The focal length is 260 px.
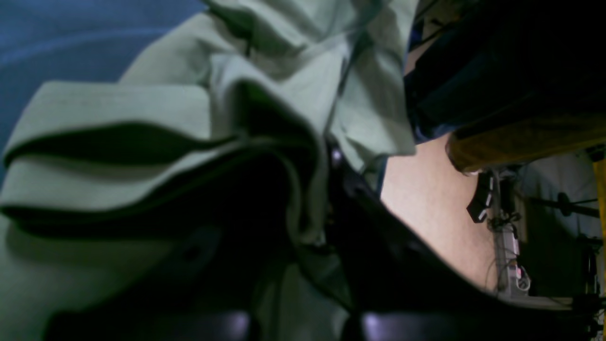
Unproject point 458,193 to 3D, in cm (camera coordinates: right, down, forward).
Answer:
(88.2, 12.0, 150.4)

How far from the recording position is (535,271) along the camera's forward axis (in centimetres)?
165.8

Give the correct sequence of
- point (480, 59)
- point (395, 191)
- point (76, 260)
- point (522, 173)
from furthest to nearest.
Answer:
point (522, 173) > point (395, 191) > point (480, 59) > point (76, 260)

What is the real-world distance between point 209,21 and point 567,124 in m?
1.52

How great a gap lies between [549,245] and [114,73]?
257.7 cm

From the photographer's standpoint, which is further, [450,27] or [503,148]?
[503,148]

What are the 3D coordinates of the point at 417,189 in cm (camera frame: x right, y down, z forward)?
(57.9, 8.6, 135.7)

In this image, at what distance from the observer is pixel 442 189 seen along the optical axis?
4.756ft

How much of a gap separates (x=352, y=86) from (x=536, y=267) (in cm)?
219.0

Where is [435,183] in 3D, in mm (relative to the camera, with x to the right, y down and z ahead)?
(710, 59, 1429)

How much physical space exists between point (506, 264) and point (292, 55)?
6.065 feet

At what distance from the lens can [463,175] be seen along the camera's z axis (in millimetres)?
1564

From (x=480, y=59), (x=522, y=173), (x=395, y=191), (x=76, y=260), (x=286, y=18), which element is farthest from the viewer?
(x=522, y=173)

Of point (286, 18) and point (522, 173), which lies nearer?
point (286, 18)

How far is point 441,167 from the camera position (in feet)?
4.87

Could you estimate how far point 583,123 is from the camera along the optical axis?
1.05 meters

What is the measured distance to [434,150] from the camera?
1483 millimetres

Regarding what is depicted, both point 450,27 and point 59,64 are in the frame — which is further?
point 450,27

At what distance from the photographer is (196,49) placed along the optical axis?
0.438 feet

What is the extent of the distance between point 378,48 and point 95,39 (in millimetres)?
202

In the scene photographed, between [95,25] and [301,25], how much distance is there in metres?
0.11

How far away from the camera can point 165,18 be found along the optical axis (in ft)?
0.47

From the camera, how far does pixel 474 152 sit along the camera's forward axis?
1.44m
